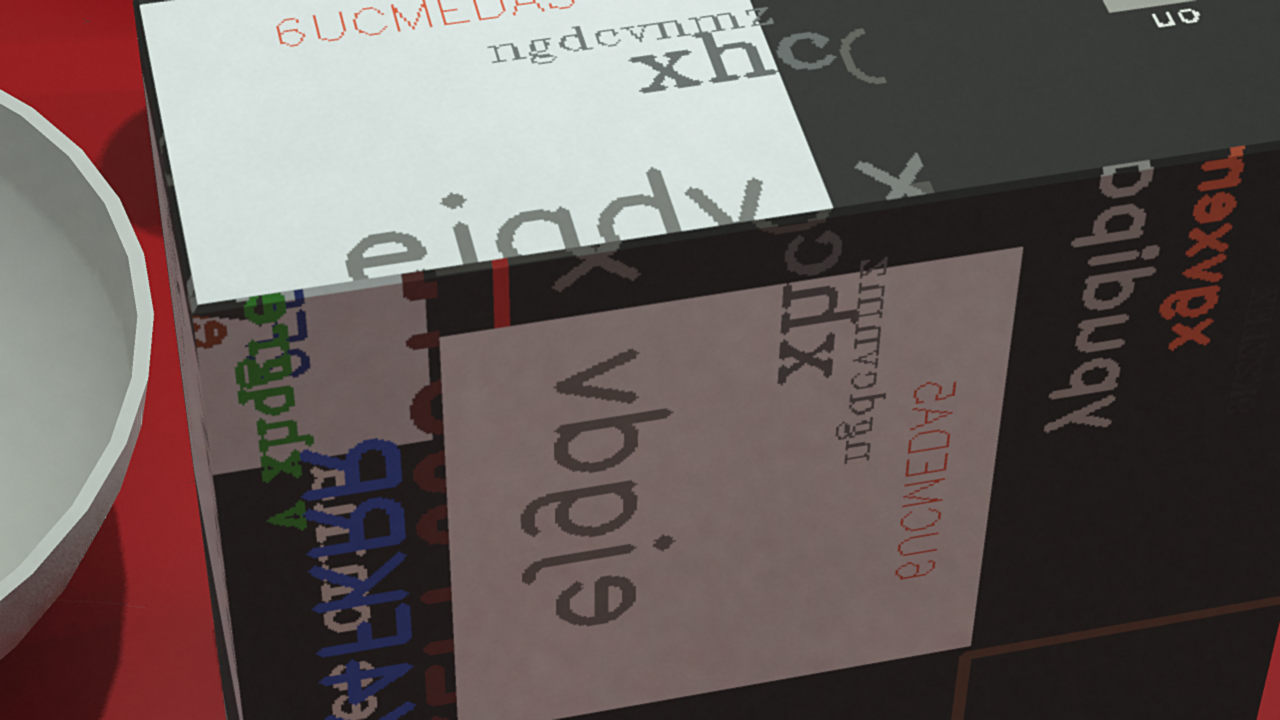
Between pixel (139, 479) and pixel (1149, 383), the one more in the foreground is pixel (1149, 383).
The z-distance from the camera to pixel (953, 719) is 47.8 centimetres.
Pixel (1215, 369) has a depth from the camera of 43.5 centimetres.
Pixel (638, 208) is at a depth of 39.7 centimetres.
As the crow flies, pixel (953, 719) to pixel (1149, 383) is 7.0 centimetres.
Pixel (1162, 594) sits 46.8 centimetres from the camera.
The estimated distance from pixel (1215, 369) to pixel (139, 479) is 28.0 centimetres.
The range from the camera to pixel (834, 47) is 41.9 centimetres.
